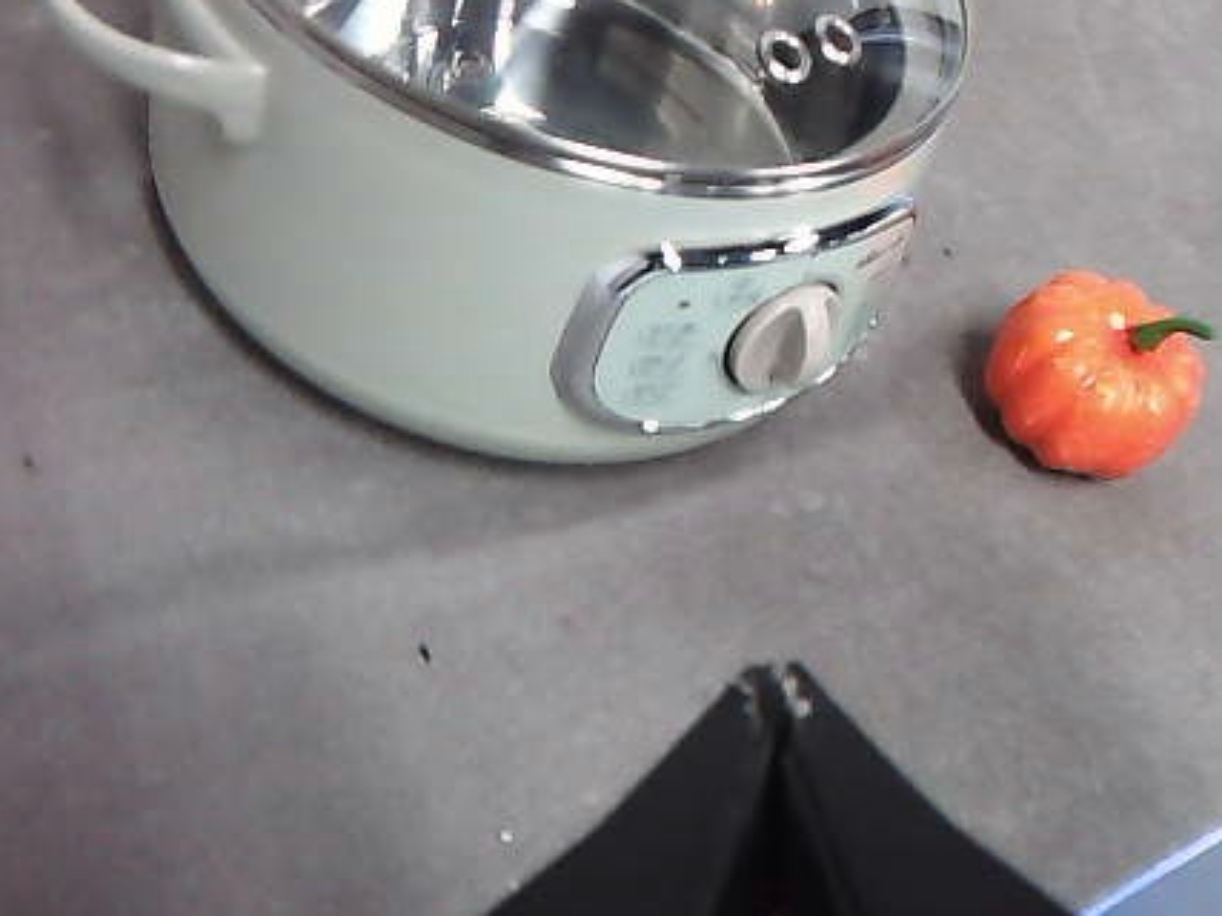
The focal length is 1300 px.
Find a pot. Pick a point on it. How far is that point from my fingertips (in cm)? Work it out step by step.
Where the fingertips would meet: pixel (772, 707), depth: about 13.3 cm
Pot: pixel (387, 70), depth: about 31.2 cm
Ahead = object depth - fingertip depth = 31.2 - 13.3 = 17.9 cm
Right of the fingertips: about -9.2 cm
Down from the fingertips: about -11.7 cm
Total distance = sqrt(ahead^2 + right^2 + down^2) = sqrt(17.9^2 + (-9.2)^2 + (-11.7)^2) = 23.3 cm
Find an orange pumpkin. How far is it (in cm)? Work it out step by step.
Pixel: (1091, 379)
Edges: (999, 329), (1186, 422)
Size in the image = sqrt((1186 - 999)^2 + (422 - 329)^2) = 209 px
True size: about 7.8 cm
Depth = focal length * true size / size in the image = 1300 * 7.8 / 209 = 48.5 cm
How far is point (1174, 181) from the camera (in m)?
0.67
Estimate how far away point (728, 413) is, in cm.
40.3
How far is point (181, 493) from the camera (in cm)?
38.3
